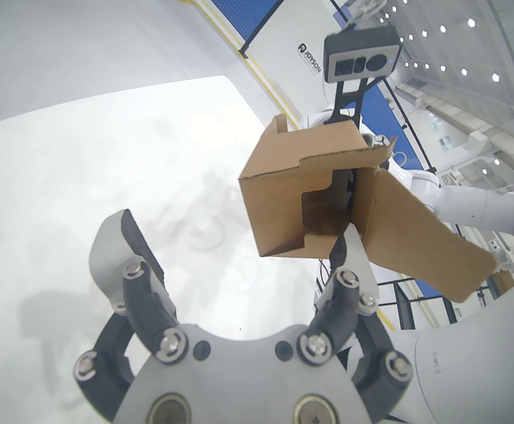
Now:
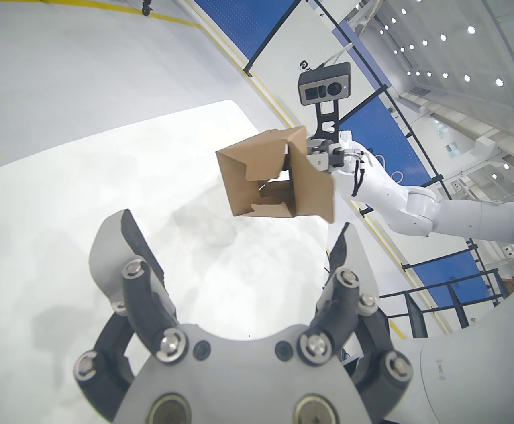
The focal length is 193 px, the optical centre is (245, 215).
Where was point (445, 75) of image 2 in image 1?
[442, 68]
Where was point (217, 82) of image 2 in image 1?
[211, 62]
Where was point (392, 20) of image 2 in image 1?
[393, 8]
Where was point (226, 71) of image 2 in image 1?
[222, 51]
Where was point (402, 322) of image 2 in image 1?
[390, 311]
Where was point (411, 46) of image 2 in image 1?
[410, 37]
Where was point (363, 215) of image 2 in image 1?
hidden
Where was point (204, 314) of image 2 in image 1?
[192, 310]
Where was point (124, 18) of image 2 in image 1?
out of view
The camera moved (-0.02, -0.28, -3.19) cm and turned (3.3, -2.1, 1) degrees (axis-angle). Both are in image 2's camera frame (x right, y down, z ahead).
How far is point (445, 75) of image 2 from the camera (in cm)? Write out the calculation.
Match in image 1: (442, 68)
Lens distortion: too large to triangulate
Depth ≈ 364.7 cm
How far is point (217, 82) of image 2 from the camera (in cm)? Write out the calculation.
Match in image 1: (211, 62)
Lens distortion: too large to triangulate
Depth ≈ 202.7 cm
